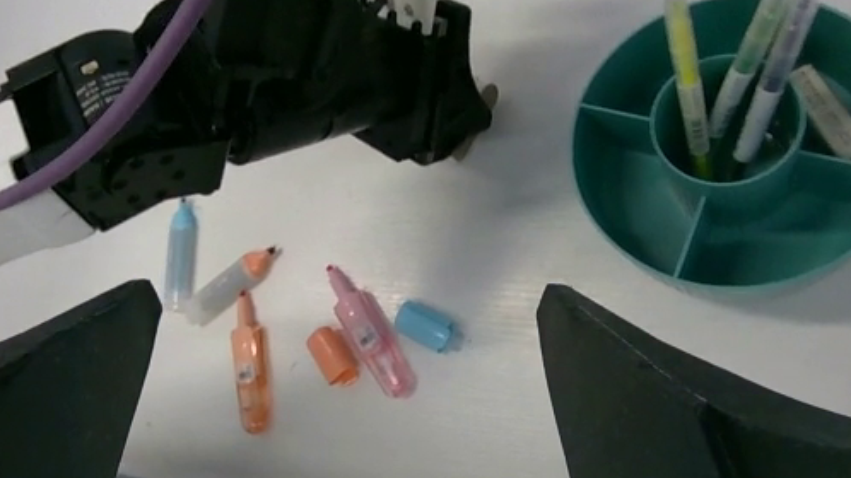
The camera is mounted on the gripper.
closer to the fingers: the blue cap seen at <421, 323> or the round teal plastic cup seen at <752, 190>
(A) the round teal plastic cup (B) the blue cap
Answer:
A
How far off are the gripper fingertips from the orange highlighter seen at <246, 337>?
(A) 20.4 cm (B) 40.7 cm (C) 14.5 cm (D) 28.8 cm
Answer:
B
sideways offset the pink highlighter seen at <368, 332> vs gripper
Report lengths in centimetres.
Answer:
0.3 cm right
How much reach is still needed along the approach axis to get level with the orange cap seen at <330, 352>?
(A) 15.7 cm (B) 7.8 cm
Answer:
A
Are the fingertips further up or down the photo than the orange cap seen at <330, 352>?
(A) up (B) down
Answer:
A
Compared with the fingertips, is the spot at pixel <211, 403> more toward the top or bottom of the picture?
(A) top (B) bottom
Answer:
B
